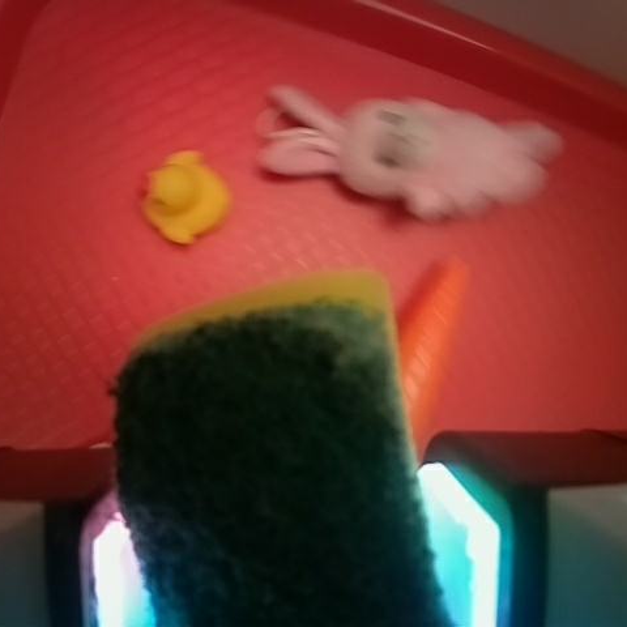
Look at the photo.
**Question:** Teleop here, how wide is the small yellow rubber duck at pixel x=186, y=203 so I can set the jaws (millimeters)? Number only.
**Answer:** 33

